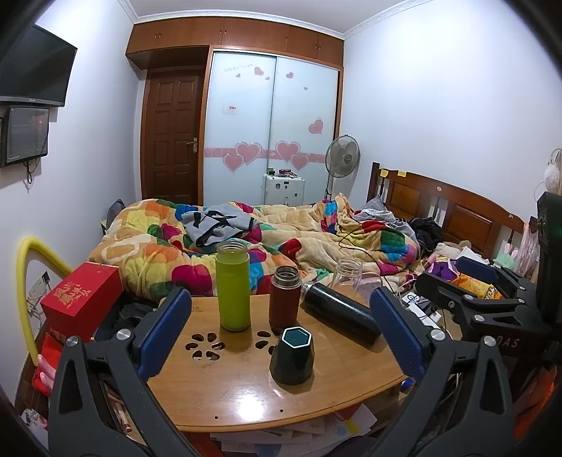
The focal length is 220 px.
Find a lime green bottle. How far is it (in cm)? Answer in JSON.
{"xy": [233, 257], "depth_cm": 34.7}
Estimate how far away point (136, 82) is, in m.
1.86
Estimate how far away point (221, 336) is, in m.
0.38
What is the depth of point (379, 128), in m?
1.68
